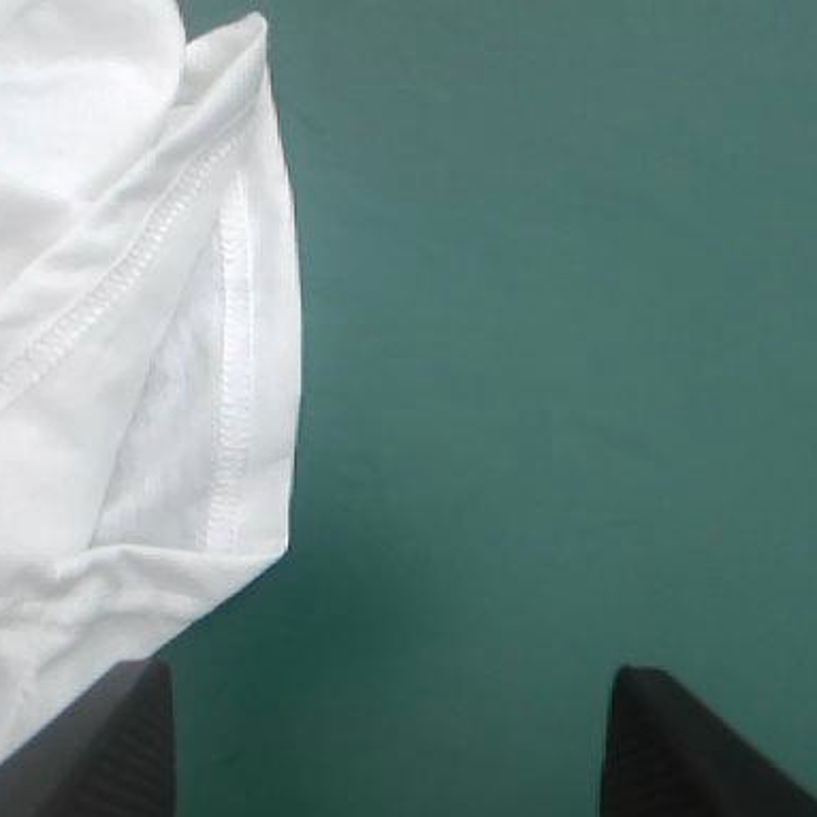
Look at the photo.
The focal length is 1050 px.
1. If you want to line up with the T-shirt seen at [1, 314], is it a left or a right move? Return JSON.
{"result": "left"}
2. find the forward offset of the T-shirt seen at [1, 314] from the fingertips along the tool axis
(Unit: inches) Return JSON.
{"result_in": 5.3}
